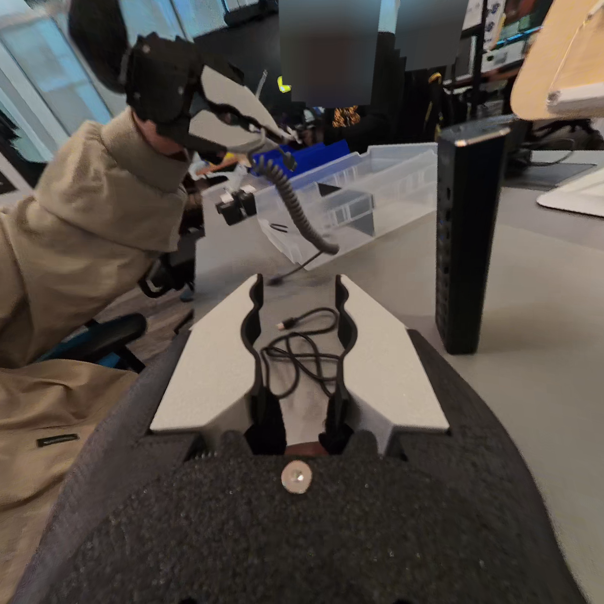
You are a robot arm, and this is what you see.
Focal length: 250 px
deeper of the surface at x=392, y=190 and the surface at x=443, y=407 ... The surface at x=392, y=190
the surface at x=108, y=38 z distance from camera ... 17.9 cm
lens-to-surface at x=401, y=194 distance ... 40.4 cm
